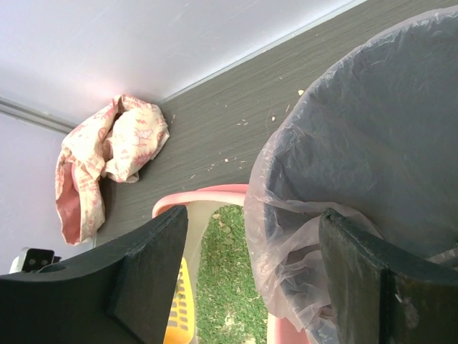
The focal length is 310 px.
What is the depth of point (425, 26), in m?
0.193
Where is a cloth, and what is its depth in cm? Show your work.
Pixel: (119, 139)
Endpoints: (66, 137), (120, 181)
Apparent size = √((120 - 66)² + (181 - 137)²) = 70 px
Actual size ≈ 16.9 cm
Distance = focal length × actual size / apparent size = 310 × 16.9 / 70 = 74.8 cm
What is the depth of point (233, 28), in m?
0.600
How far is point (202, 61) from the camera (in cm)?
68.1
